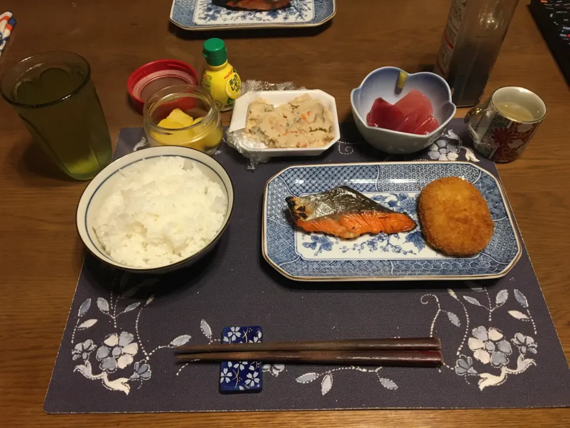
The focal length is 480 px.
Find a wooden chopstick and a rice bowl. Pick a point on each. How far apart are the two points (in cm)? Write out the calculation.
Wooden chopstick: at (323, 357), depth ≈ 39.4 cm
Rice bowl: at (155, 209), depth ≈ 42.7 cm
Gap across the image ≈ 19.1 cm
Depth gap = 42.7 − 39.4 = 3.3 cm
Straight-line distance = √(gap across the image² + depth gap²) = √(19.1² + 3.3²) = 19.4 cm
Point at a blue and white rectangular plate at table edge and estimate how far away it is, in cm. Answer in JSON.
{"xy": [380, 246], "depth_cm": 46.0}
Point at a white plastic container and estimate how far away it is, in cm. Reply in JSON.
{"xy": [278, 101], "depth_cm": 56.3}
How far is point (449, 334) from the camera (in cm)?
41.1
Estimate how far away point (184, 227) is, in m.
0.424
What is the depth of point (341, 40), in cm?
65.2
